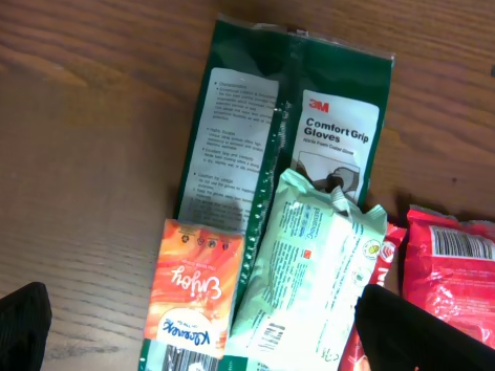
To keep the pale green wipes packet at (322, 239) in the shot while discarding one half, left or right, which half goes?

Left.

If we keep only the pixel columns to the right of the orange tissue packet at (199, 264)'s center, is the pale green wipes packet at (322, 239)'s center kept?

Yes.

